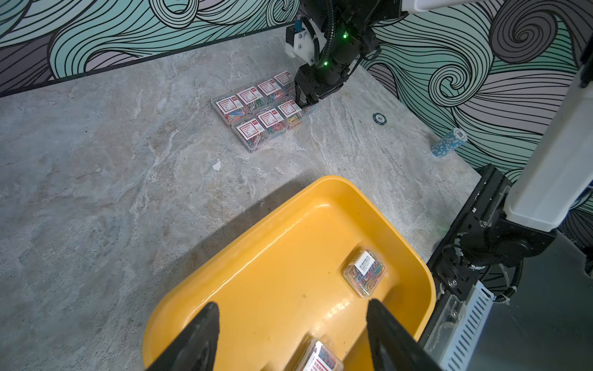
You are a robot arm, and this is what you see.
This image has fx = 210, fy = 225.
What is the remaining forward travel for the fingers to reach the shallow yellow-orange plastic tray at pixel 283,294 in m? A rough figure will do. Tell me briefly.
Around 0.16 meters forward.
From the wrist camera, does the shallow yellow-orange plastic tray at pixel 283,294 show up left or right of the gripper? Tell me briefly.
That's left.
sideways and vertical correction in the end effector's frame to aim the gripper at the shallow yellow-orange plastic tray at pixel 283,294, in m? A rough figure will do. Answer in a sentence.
It's 0.01 meters left and 0.19 meters down in the gripper's frame.
